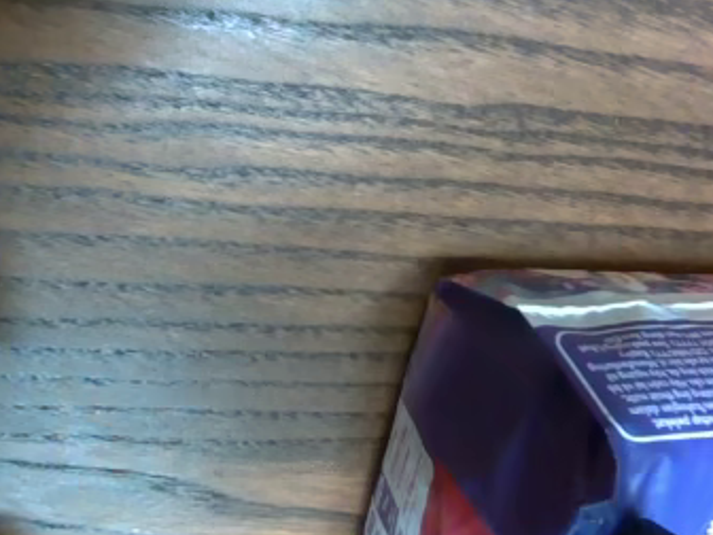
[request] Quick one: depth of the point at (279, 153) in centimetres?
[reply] 11.5 cm, roughly.
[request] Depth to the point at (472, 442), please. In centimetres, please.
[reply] Roughly 11.6 cm from the viewpoint.
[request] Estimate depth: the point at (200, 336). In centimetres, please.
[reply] Somewhere near 12.2 cm.
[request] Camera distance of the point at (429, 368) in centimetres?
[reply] It's roughly 13.3 cm from the lens.
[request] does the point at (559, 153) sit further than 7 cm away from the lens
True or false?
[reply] True
